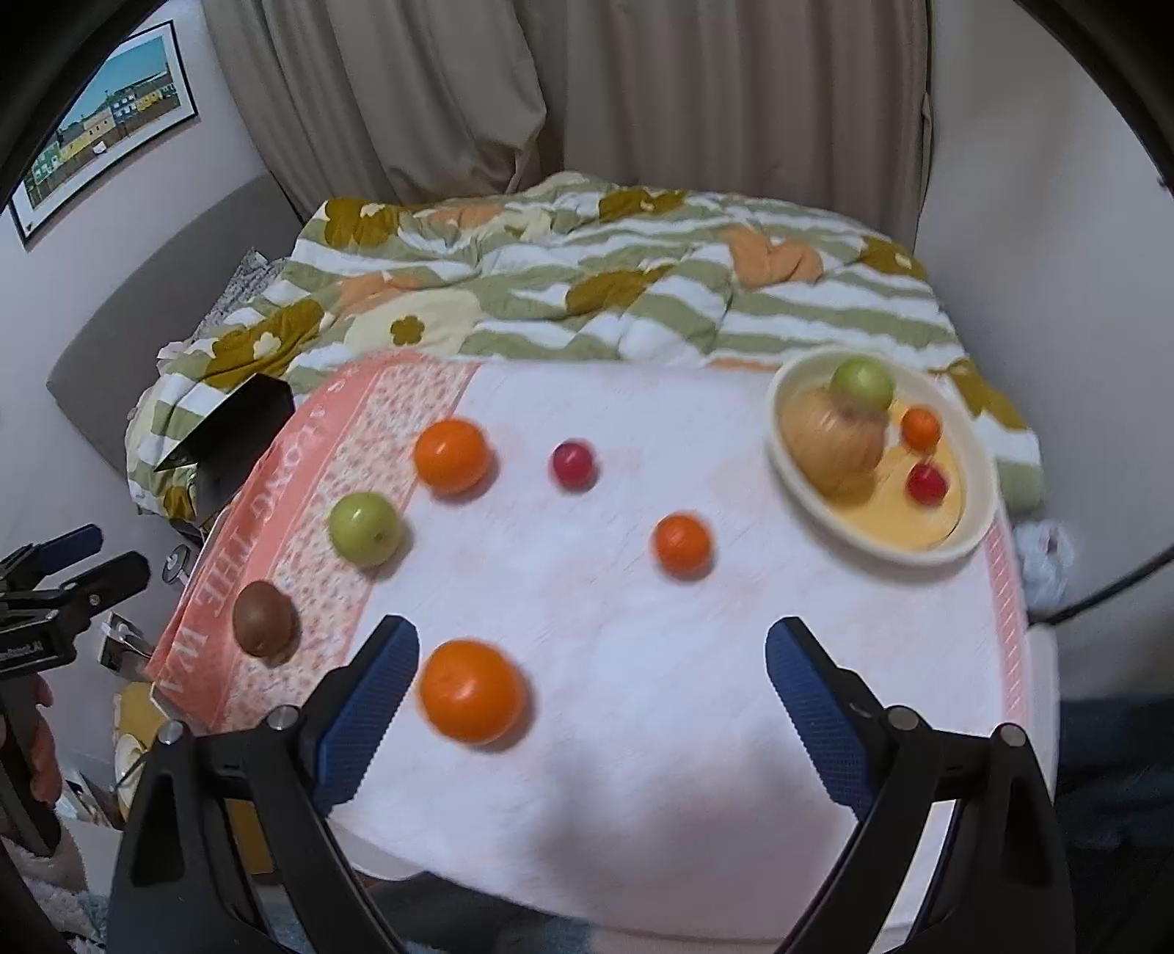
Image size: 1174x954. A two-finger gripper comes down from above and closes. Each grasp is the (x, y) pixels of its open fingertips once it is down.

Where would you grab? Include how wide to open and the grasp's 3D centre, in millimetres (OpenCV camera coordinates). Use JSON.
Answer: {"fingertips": [[412, 494], [502, 441]], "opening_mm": 79, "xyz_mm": [-98, -25, 328]}

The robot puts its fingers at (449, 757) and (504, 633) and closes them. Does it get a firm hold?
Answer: Yes

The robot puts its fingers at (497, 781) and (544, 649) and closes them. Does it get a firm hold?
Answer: No

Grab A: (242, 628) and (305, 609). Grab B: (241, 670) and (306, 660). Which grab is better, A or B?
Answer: A

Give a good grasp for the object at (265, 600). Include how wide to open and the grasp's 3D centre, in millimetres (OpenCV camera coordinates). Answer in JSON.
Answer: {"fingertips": [[253, 671], [291, 580]], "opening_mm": 81, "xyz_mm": [-243, 96, 273]}

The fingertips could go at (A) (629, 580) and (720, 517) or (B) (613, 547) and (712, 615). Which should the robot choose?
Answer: A

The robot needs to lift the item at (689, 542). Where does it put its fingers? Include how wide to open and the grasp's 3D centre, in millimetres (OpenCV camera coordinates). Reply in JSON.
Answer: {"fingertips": [[634, 546], [726, 558]], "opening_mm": 58, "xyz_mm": [57, 32, 274]}

